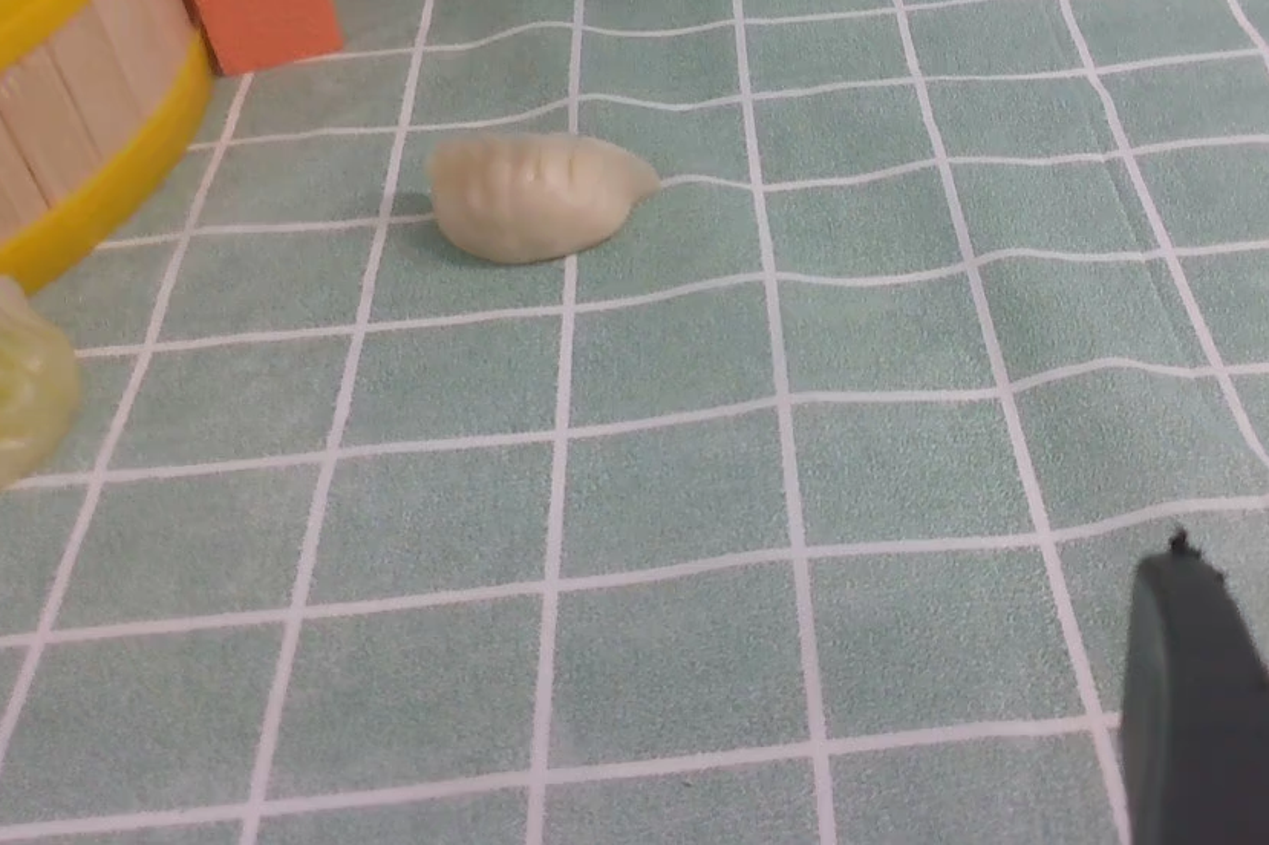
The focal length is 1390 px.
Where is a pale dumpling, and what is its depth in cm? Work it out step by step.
Pixel: (538, 192)
Endpoints: (431, 201), (650, 195)
Size in the image = √((650 − 431)² + (201 − 195)²) = 219 px
Physical size ≈ 5.3 cm
Depth = focal length × physical size ÷ size in the image = 1390 × 5.3 ÷ 219 = 33.6 cm
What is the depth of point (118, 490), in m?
0.290
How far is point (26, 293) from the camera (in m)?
0.336
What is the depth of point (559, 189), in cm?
33.0
